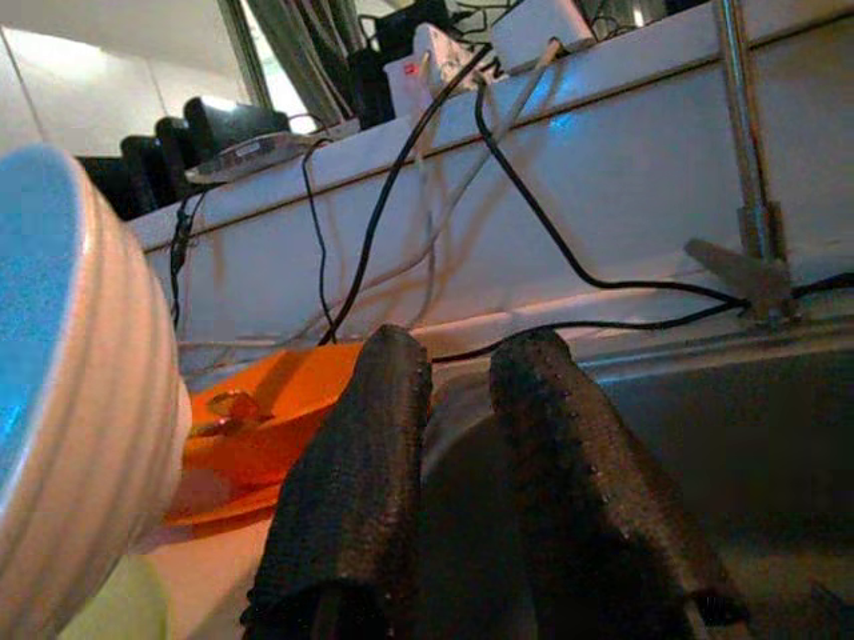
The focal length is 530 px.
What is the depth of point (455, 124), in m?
0.464
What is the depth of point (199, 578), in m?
0.284
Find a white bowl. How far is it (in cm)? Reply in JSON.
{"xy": [94, 394], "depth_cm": 10.7}
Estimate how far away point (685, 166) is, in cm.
42.6
